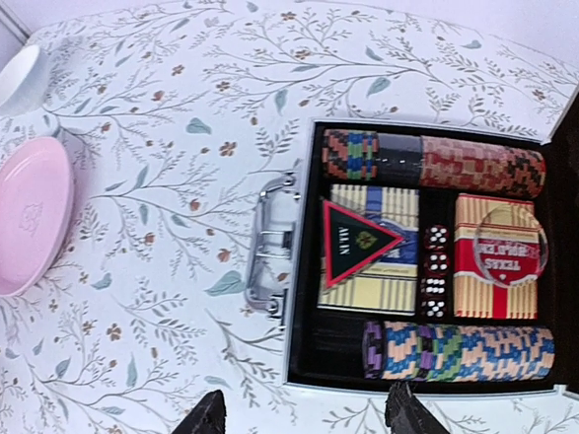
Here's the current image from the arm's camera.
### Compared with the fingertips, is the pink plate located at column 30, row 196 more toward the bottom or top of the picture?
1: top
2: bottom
1

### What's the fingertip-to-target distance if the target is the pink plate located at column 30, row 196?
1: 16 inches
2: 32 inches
1

